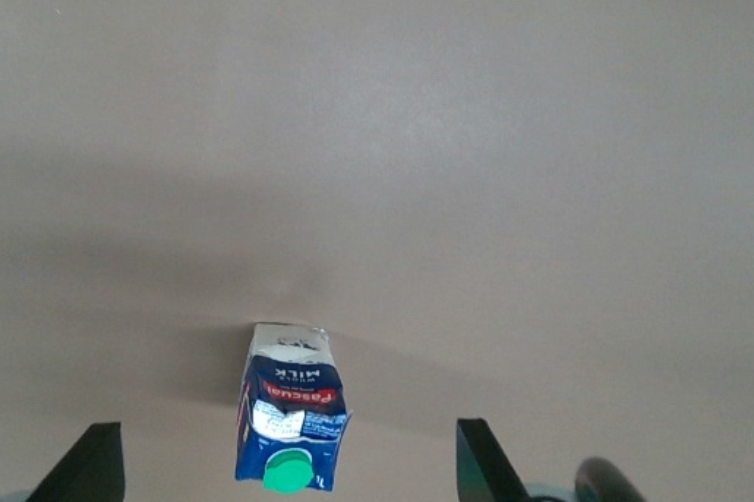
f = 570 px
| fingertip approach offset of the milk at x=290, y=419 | 209 millimetres |
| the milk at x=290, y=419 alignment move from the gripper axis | 12 millimetres left, 98 millimetres down |
